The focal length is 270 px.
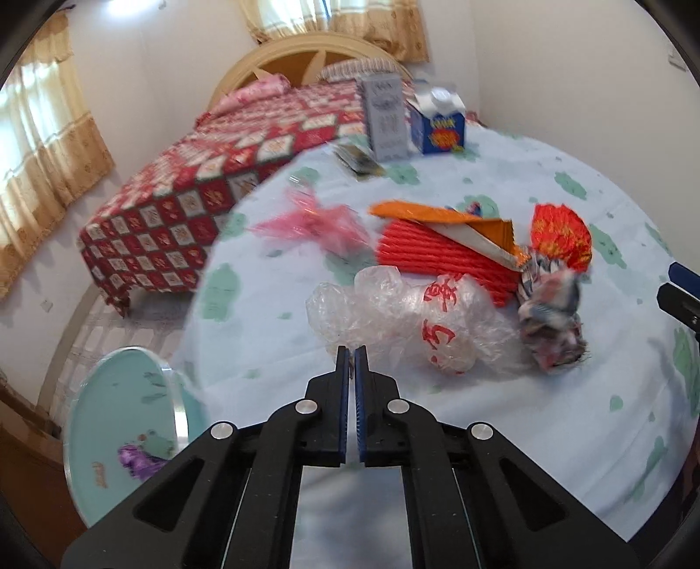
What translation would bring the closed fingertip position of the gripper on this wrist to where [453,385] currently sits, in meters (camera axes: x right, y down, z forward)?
(0.059, 0.021, 0.008)

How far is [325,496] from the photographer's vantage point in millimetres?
104

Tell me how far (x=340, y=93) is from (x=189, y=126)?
2.08m

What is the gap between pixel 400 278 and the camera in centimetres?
14.3

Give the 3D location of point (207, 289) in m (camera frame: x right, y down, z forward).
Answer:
(-0.133, 0.002, 0.227)

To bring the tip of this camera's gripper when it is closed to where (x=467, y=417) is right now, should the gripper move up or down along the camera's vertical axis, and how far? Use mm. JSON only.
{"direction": "down", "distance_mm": 33}

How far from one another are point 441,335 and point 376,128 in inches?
12.32

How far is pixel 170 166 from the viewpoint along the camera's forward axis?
2.591 ft

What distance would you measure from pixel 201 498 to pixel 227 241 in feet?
0.90

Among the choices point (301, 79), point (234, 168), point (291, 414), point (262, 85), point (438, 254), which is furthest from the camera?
point (301, 79)

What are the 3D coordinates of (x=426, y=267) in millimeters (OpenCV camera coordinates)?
(54, -15, 187)

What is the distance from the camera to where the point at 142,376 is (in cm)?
23.7

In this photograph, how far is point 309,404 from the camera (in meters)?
0.08

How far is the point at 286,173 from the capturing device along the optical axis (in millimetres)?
368

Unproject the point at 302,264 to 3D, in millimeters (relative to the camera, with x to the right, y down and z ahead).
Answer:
(-42, -20, 230)

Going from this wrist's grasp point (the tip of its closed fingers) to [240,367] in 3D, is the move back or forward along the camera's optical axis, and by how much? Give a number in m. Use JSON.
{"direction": "forward", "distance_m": 0.033}

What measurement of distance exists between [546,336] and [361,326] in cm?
10.1

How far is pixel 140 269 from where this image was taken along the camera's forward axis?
34.38 inches

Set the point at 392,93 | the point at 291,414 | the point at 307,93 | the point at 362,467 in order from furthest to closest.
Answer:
the point at 307,93 > the point at 392,93 > the point at 362,467 > the point at 291,414

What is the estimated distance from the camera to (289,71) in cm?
177.7

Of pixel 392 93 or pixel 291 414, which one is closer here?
pixel 291 414

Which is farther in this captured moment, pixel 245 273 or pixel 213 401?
pixel 245 273

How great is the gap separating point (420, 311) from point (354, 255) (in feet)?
0.37

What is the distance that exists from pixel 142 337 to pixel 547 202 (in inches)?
60.47

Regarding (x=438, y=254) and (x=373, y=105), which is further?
(x=373, y=105)

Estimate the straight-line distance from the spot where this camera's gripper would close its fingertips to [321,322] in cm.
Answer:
2.4

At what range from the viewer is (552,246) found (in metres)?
0.17
